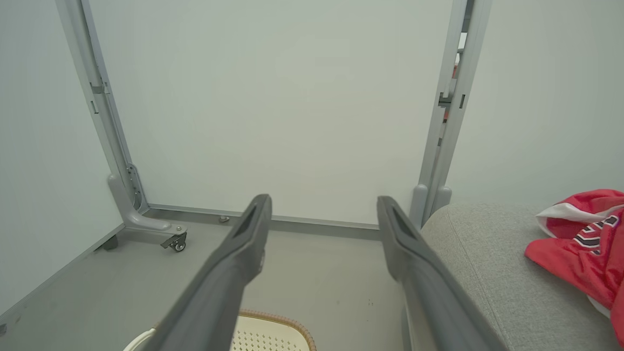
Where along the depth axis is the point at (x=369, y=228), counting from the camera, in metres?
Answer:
0.856 metres, roughly.
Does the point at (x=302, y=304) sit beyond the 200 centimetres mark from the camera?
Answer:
No.
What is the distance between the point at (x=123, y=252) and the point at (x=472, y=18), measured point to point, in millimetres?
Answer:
It comes to 1171 millimetres.
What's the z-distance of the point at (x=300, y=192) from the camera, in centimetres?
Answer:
It's 83.8 centimetres away.
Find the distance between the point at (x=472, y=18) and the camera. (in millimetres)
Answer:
Somewhere near 588 millimetres.
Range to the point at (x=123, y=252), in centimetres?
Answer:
83.7 centimetres from the camera.
